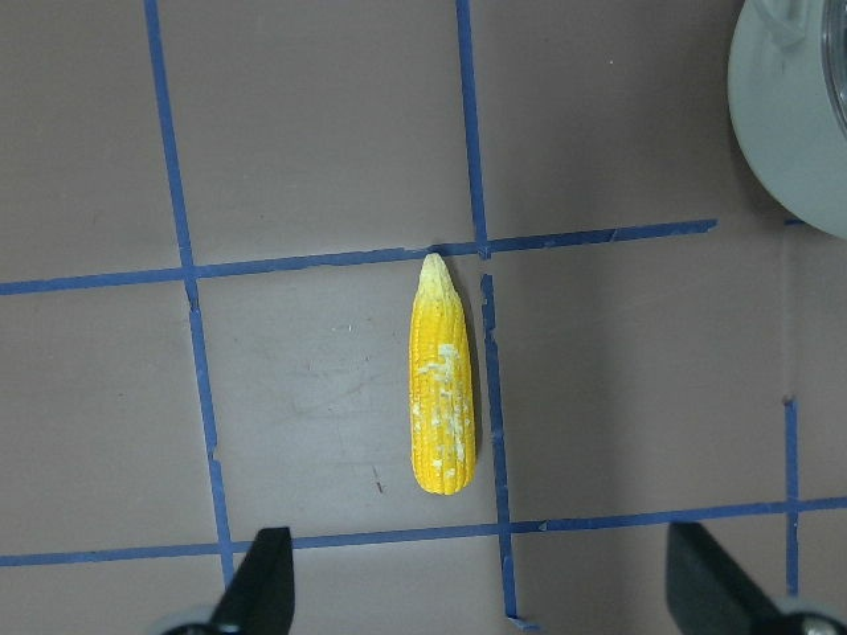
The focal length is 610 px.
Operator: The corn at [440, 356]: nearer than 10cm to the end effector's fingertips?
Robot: No.
